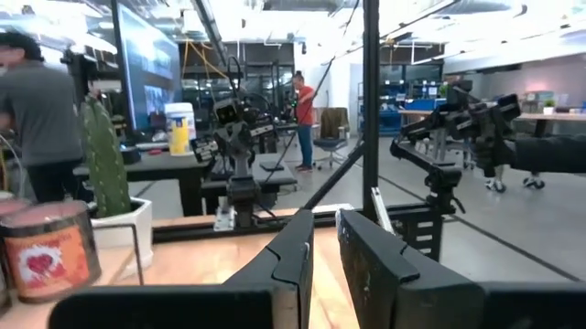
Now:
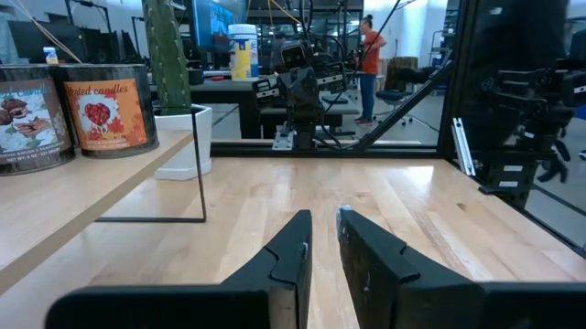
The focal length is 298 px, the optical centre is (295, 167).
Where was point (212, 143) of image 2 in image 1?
[154, 229]
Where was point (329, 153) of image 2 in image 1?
[268, 228]
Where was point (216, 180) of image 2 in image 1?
[159, 274]
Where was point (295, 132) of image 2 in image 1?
[235, 212]
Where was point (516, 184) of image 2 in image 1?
[431, 237]
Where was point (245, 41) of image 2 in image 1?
[182, 119]
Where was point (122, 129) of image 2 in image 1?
[65, 272]
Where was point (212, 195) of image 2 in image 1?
hidden
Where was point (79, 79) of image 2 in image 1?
[21, 234]
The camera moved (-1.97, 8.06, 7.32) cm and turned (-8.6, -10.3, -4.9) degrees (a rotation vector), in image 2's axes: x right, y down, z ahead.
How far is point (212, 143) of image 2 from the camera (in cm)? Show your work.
In image 1: (154, 229)
Lens distortion: small
Corrected for the turn = (154, 229) rotated by (8.6, 10.3, 4.9) degrees = (214, 172)
Disparity in y = 172 - 143 = 29 px
Pixels from centre = 172 - 167 = 5 px
Depth = (focal length × move down - pixels from centre × move ahead) / disparity = (298 × 8.06 - 5 × 7.32) / 29 = (2401.88 - 36.6) / 29 = 2365.28 / 29 = 81.6 cm
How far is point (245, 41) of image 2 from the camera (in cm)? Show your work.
In image 1: (182, 119)
Lens distortion: small
Corrected for the turn = (182, 119) rotated by (8.6, 10.3, 4.9) degrees = (243, 68)
Disparity in y = 68 - 41 = 27 px
Pixels from centre = 68 - 167 = -99 px
Depth = (focal length × move down - pixels from centre × move ahead) / disparity = (298 × 8.06 - (-99) × 7.32) / 27 = (2401.88 - (-724.68)) / 27 = 3126.56 / 27 = 115.8 cm
